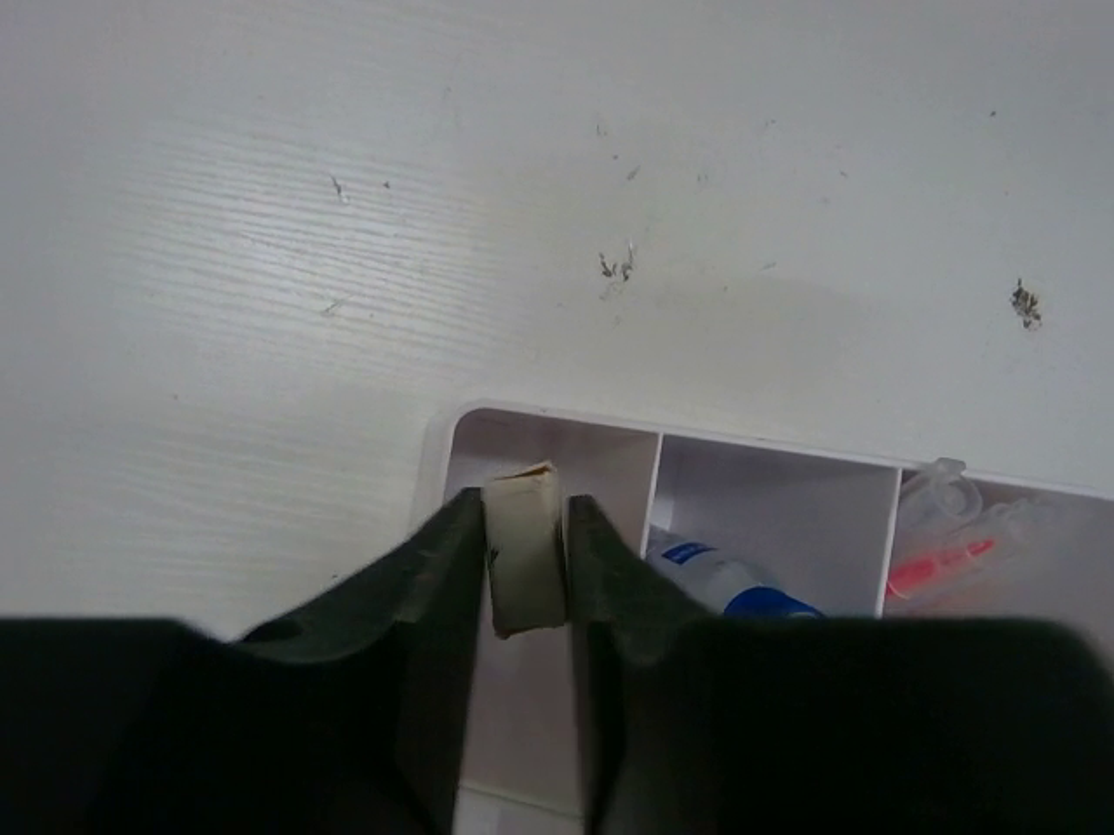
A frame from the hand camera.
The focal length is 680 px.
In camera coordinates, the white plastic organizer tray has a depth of 173 mm.
